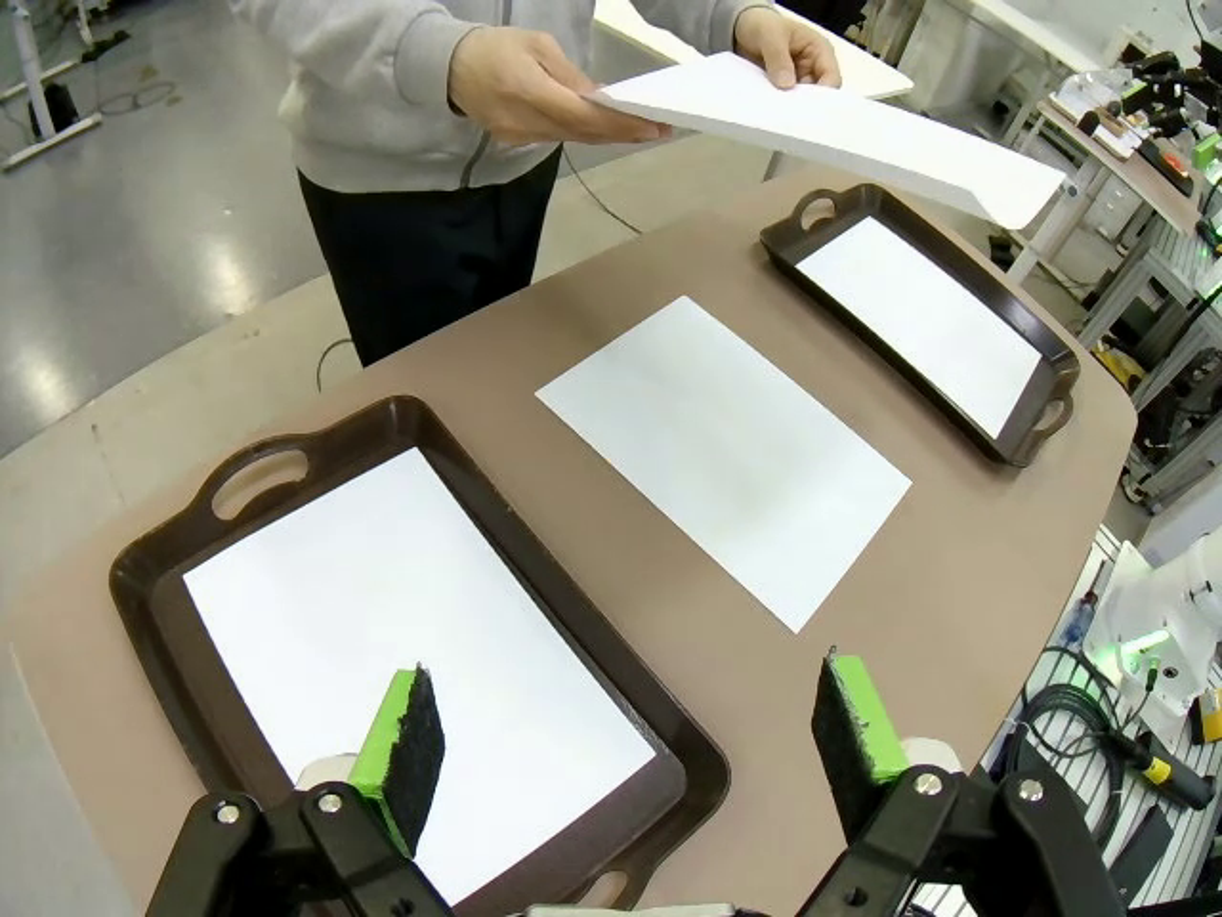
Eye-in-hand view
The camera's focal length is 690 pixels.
Operator: What's the end-to-end length of the sheet @ 711,430? Report lengths in millimeters. Answer in JSON.
Robot: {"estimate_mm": 294}
Operator: Checking: how far is the sheet @ 711,430 from my camera right now? Report lengths in millimeters. Answer in JSON.
Robot: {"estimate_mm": 603}
Operator: How far does the camera sit from the tray @ 625,835? Report lengths in millimeters. Answer in JSON.
Robot: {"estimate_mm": 408}
